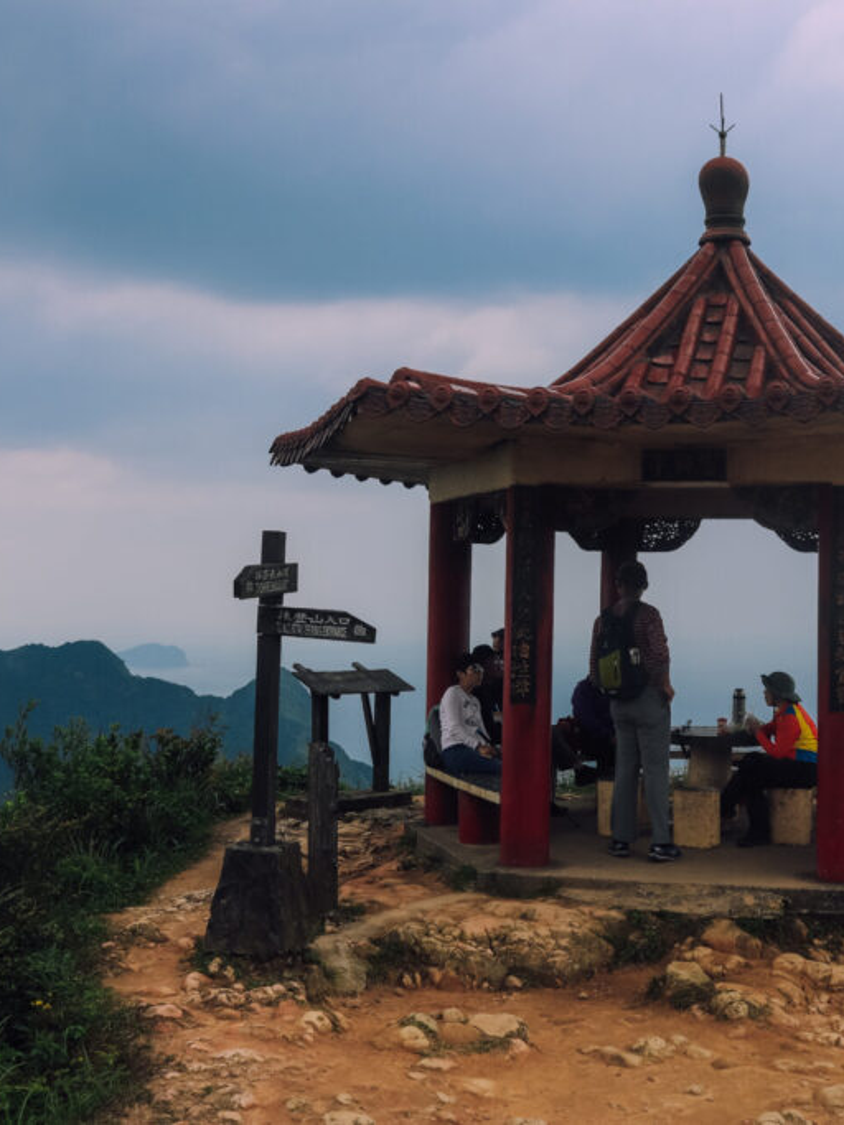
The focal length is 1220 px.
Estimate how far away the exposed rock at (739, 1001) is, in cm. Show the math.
Opposite edges: (708, 1000), (769, 1011)
Actual size ~ 34.7 cm
Size in pixels = sqrt((769 - 708)**2 + (1011 - 1000)**2) = 62 px
Depth = focal length * actual size / size in pixels = 1220 * 34.7 / 62 = 682.8 cm
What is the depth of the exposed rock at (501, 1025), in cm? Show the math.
Opposite edges: (470, 1026), (526, 1026)
Actual size ~ 29.8 cm
Size in pixels = 526 - 470 = 56 px
Depth = focal length * actual size / size in pixels = 1220 * 29.8 / 56 = 649.2 cm
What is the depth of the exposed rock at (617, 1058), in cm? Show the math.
Opposite edges: (584, 1052), (643, 1062)
Actual size ~ 30.8 cm
Size in pixels = sqrt((643 - 584)**2 + (1062 - 1052)**2) = 60 px
Depth = focal length * actual size / size in pixels = 1220 * 30.8 / 60 = 626.3 cm
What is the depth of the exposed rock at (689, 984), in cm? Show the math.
Opposite edges: (657, 982), (714, 982)
Actual size ~ 33.2 cm
Size in pixels = 714 - 657 = 57 px
Depth = focal length * actual size / size in pixels = 1220 * 33.2 / 57 = 710.6 cm
